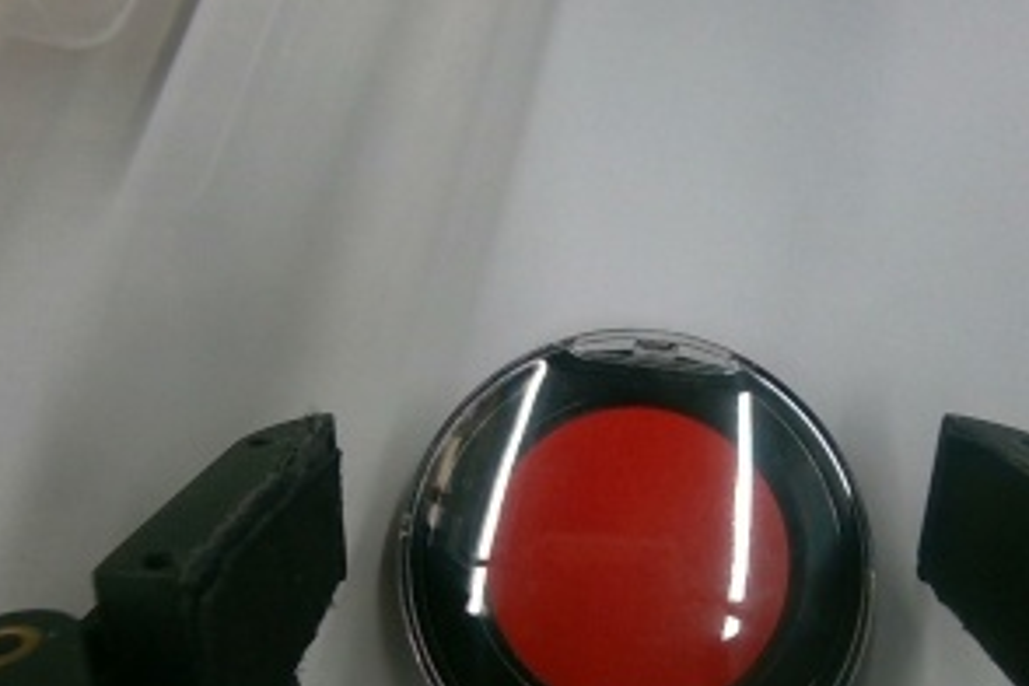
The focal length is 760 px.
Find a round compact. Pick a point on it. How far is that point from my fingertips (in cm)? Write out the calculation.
Where the fingertips would meet: at (631, 460), depth ≈ 11.4 cm
Round compact: at (631, 568), depth ≈ 10.1 cm
Forward = object depth − fingertip depth = 10.1 − 11.4 = -1.3 cm
Right of the fingertips ≈ -0.1 cm
Down from the fingertips ≈ 1.4 cm
Total distance = √(forward² + right² + down²) = √((-1.3)² + (-0.1)² + 1.4²) = 1.9 cm
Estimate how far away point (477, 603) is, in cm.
10.1
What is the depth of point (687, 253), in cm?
12.3
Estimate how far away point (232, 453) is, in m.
0.08
